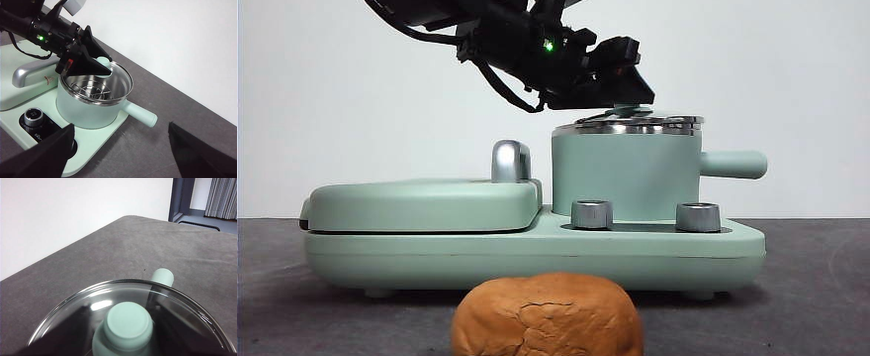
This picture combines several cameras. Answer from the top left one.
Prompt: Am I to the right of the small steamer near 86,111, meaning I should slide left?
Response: yes

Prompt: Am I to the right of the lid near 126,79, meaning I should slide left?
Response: no

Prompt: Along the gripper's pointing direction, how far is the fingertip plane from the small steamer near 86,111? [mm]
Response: about 185 mm

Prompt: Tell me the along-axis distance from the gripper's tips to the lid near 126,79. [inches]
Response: about 10.8 in

